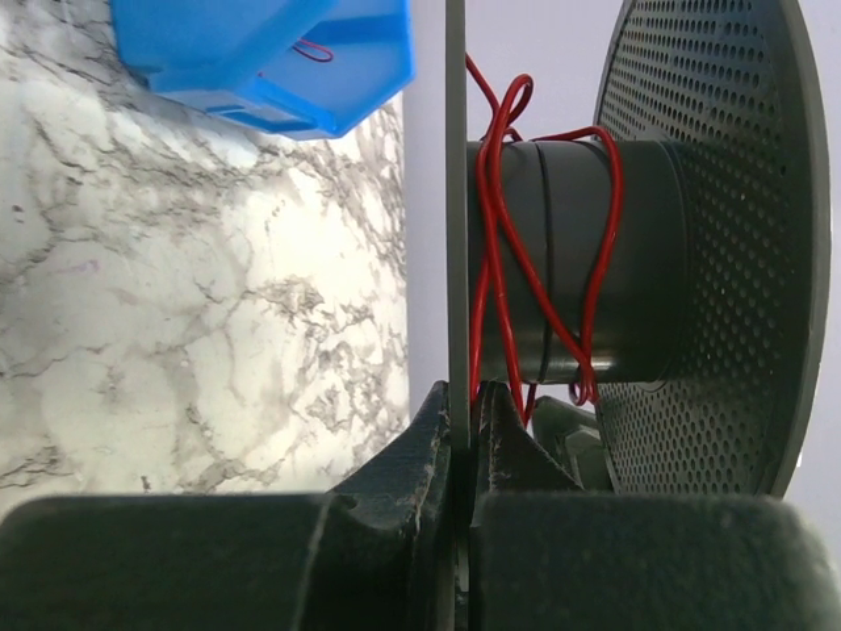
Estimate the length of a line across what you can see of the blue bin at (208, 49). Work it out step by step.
True size ≈ 17.1 cm
Edge pixels: (129, 69), (414, 69)
Size in pixels = 414 - 129 = 285 px
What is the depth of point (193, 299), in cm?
31.7
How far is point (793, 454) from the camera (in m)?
0.111
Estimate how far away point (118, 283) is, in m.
0.261
